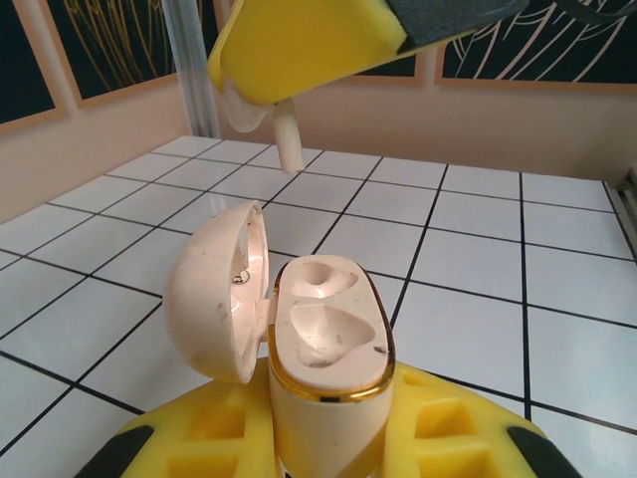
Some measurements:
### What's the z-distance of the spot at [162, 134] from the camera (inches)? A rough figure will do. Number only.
28

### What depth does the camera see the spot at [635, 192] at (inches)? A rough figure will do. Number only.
20

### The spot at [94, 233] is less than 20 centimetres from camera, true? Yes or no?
no

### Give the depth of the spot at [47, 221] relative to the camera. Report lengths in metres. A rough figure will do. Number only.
0.49

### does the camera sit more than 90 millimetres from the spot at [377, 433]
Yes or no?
no

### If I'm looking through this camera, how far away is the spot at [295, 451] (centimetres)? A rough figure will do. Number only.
7

